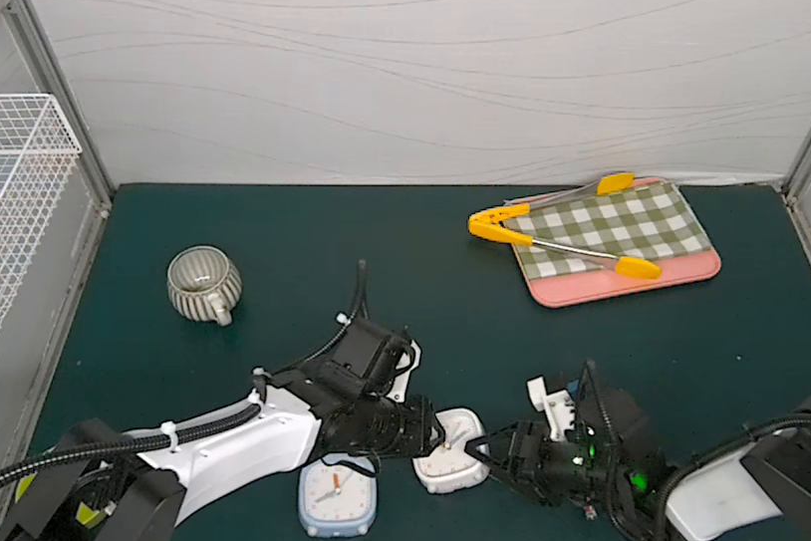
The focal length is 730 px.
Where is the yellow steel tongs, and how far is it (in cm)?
(485, 223), 115.1 cm
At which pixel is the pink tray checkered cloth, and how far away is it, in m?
(585, 245), 1.154 m
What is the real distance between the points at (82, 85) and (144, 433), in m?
0.773
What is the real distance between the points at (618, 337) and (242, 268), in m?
0.560
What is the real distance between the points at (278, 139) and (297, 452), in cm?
67.5
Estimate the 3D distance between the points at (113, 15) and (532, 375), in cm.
75.2
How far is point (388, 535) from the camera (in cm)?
86.9
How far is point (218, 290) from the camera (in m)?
1.016
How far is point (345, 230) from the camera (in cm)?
116.7
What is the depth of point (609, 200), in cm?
121.9
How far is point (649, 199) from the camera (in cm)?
122.0
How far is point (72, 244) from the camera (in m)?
1.185
